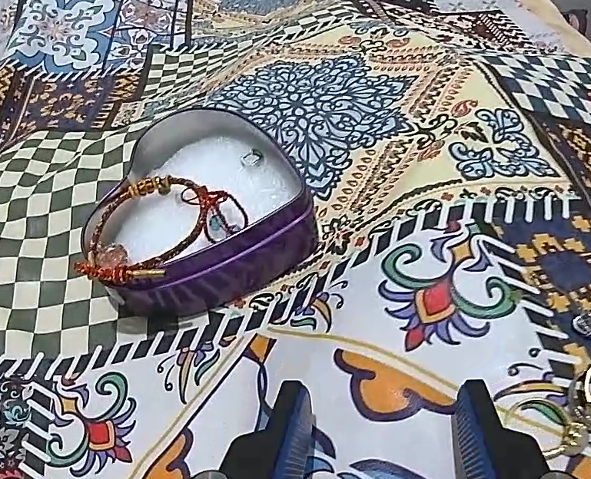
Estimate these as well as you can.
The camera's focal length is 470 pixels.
Query: The spot at x=396, y=96 — depth? Roughly is fine. Say it as you would aloud.
Result: two hundred sixty-five millimetres
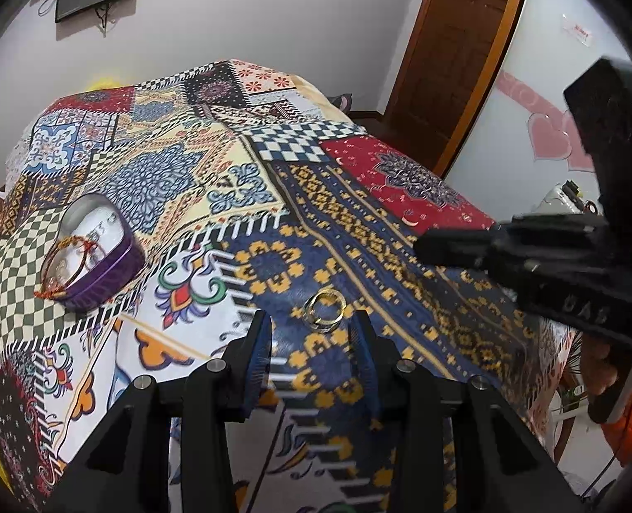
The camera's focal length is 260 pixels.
Query: The spot at x=133, y=142 — depth? Roughly is fine. Say it as you would aloud.
Result: three hundred thirty-three millimetres
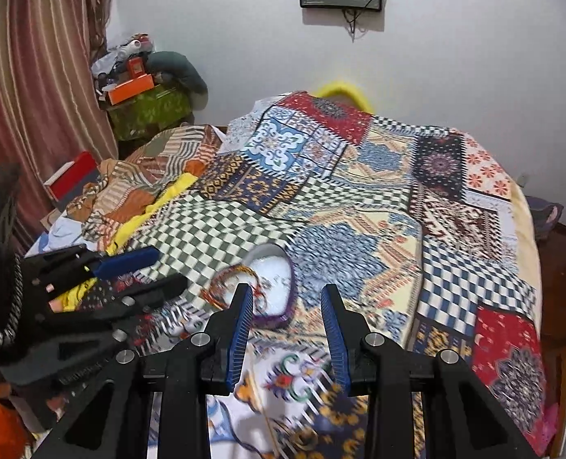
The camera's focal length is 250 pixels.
Query: The spot at x=218, y=50 — depth? Roughly is fine. Say it as you would aloud.
Result: one thousand two hundred forty millimetres
